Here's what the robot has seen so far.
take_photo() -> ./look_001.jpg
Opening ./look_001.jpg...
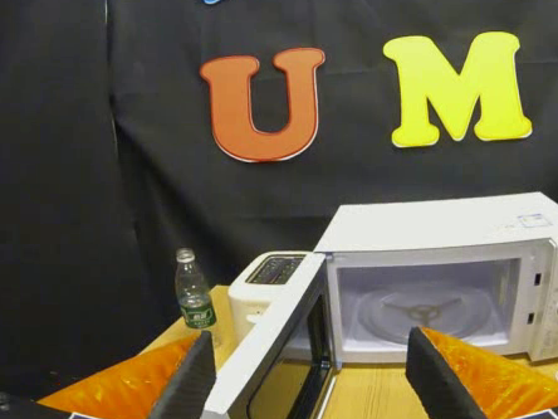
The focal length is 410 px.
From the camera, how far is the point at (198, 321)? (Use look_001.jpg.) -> The camera sees the point at (198, 321) at a depth of 66.1 cm.
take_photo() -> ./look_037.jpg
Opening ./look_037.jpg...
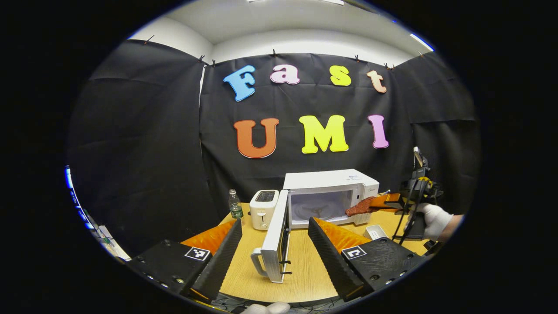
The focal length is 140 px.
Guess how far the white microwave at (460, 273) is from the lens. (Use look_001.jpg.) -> The white microwave at (460, 273) lies at roughly 67.4 cm from the camera.
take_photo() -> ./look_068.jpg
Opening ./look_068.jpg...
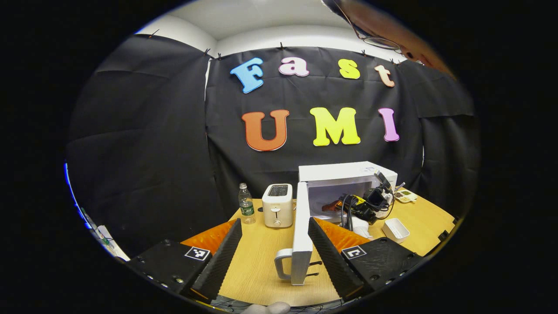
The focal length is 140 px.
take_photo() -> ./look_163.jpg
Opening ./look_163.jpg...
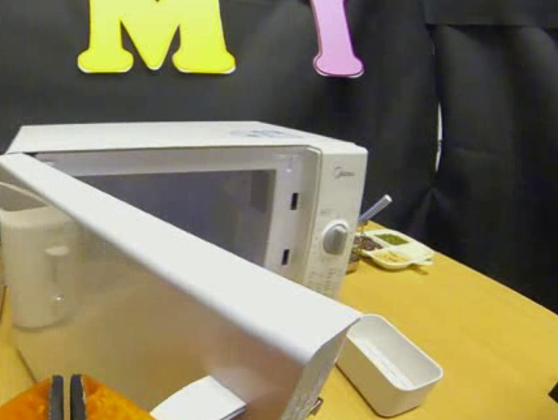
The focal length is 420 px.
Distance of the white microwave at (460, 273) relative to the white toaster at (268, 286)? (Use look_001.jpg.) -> The white toaster at (268, 286) and the white microwave at (460, 273) sit about 35.1 cm from each other.
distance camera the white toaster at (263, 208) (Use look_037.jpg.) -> The depth at the white toaster at (263, 208) is 52.8 cm.
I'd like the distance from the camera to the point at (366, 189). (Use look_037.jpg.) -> Looking through the camera, the point at (366, 189) is about 44.7 cm away.
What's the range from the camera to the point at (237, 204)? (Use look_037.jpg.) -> The z-distance from the camera to the point at (237, 204) is 57.1 cm.
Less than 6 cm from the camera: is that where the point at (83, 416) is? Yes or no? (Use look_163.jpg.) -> No
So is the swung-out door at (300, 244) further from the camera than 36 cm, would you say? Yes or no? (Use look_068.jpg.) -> No
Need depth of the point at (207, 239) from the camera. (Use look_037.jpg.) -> The camera is separated from the point at (207, 239) by 8.8 cm.
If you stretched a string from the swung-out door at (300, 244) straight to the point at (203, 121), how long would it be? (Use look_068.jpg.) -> The distance from the swung-out door at (300, 244) to the point at (203, 121) is 88.7 cm.
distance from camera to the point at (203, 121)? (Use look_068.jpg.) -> In camera coordinates, the point at (203, 121) has a depth of 77.1 cm.
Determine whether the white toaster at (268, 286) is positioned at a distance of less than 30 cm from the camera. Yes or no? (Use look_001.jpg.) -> No
